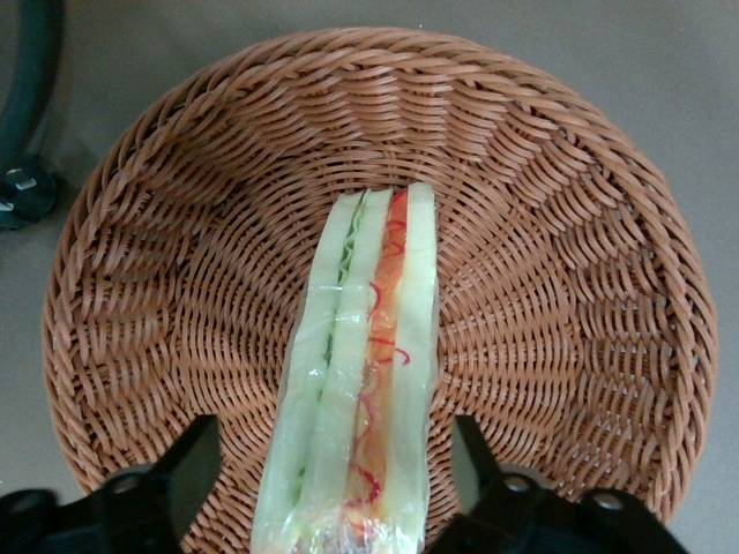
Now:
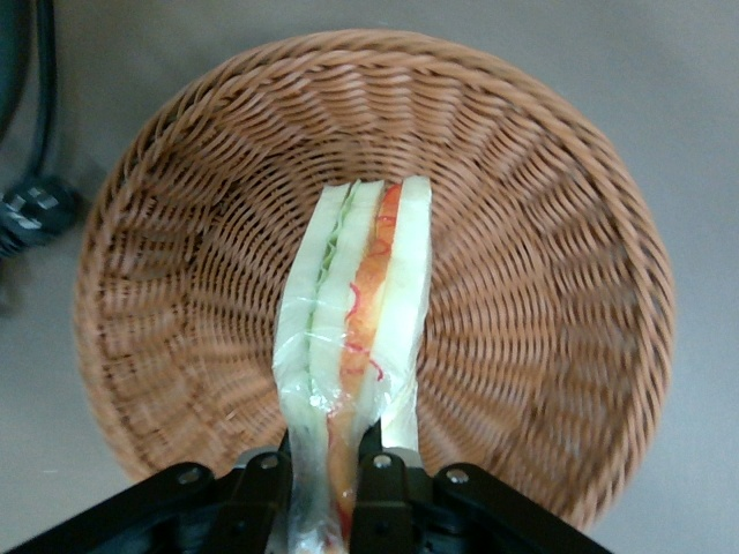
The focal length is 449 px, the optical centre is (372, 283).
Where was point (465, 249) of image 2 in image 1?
[487, 279]
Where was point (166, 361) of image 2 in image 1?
[145, 373]
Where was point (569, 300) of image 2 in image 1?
[594, 344]
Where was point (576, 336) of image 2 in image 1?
[598, 383]
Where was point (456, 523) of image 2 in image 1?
on the gripper
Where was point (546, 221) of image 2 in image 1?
[578, 257]
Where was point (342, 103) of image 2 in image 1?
[371, 108]
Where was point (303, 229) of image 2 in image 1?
[313, 240]
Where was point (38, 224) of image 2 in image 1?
[10, 206]
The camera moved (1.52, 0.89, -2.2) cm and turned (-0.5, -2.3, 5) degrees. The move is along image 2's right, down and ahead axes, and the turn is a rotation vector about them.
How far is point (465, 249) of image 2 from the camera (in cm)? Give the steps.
Same point in image 1: (487, 279)
Lens distortion: small
Corrected for the turn = (487, 279) rotated by (0.5, 2.3, -5) degrees = (505, 264)
Shift in x = 505 - 465 = 40 px
Pixels from centre = 505 - 372 = 133 px
Depth = (focal length · move right - pixels from centre · move ahead) / shift = (449 · 1.52 - 133 · (-2.2)) / 40 = (682.48 - (-292.6)) / 40 = 975.08 / 40 = 24.4 cm
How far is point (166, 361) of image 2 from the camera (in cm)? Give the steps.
Same point in image 1: (145, 373)
Lens distortion: small
Corrected for the turn = (145, 373) rotated by (0.5, 2.3, -5) degrees = (176, 386)
Shift in y = 386 - 361 = 25 px
Pixels from centre = 386 - 283 = 103 px
Depth = (focal length · move down - pixels from centre · move ahead) / shift = (449 · 0.89 - 103 · (-2.2)) / 25 = (399.61 - (-226.6)) / 25 = 626.21 / 25 = 25.0 cm
